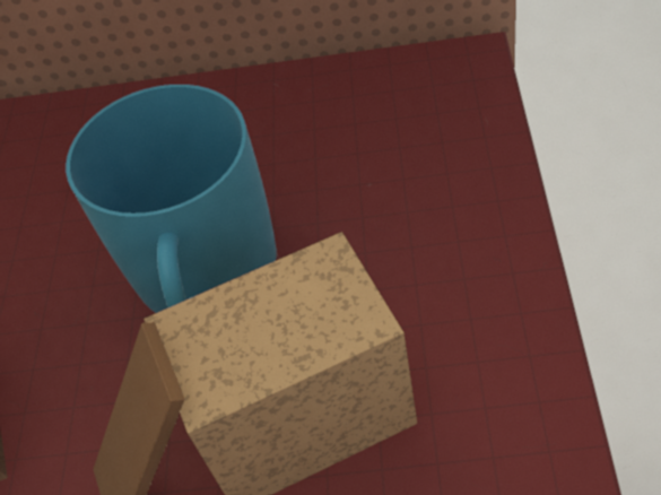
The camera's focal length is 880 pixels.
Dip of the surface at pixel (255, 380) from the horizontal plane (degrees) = 0
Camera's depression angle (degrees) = 50
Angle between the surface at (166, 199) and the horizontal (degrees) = 86
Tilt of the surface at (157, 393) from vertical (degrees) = 32
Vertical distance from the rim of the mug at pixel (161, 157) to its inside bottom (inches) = 3.7
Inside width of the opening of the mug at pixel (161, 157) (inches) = 3.6
